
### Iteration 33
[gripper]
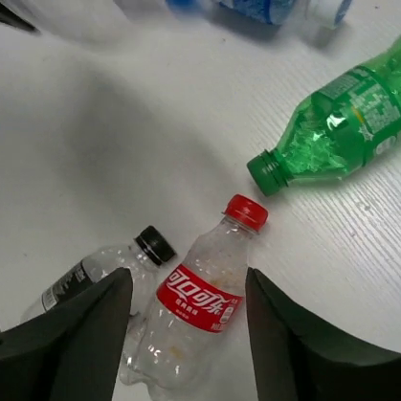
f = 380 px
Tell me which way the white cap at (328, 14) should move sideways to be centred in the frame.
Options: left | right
left

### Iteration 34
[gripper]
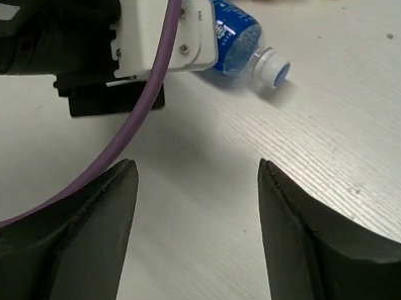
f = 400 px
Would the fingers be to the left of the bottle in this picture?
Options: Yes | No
Yes
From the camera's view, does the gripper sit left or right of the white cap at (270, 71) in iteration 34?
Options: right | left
left
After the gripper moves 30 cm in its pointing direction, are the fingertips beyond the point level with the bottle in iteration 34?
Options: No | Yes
Yes
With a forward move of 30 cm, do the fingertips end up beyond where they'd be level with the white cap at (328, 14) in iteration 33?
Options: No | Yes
Yes
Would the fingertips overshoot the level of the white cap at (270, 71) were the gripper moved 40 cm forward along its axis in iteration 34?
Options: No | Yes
Yes
